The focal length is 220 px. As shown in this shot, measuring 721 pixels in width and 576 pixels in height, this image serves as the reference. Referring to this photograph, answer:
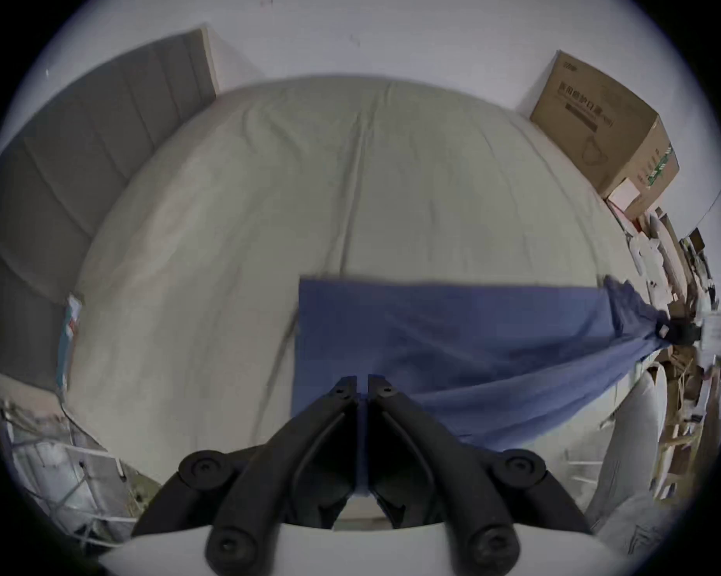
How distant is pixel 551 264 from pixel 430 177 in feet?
0.724

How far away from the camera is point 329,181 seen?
26.5cm

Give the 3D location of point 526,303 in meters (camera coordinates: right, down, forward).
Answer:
(0.184, 0.018, 0.201)

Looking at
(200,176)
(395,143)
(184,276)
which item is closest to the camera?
(184,276)

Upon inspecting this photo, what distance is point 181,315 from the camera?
0.562 feet

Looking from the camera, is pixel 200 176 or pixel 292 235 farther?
pixel 200 176

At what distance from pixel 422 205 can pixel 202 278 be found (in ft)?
0.874

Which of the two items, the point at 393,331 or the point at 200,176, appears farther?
the point at 200,176

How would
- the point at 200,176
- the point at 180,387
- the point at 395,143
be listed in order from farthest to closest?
1. the point at 395,143
2. the point at 200,176
3. the point at 180,387

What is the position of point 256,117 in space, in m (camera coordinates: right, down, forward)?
(-0.240, -0.396, 0.376)

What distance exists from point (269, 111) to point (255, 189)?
0.334 m

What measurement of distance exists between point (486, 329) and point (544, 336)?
80 mm

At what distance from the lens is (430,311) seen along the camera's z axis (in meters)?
0.192

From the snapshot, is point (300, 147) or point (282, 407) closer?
point (282, 407)

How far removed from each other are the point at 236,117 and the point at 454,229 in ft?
1.883

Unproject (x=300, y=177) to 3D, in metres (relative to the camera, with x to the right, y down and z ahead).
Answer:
(-0.080, -0.148, 0.266)

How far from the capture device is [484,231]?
0.818ft

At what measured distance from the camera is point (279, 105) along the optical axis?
0.412 metres

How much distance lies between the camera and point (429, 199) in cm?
26.5

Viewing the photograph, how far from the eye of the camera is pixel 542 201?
30.9 centimetres

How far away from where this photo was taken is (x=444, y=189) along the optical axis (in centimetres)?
28.0

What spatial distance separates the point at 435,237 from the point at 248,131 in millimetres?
422

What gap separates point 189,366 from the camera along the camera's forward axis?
0.151 m
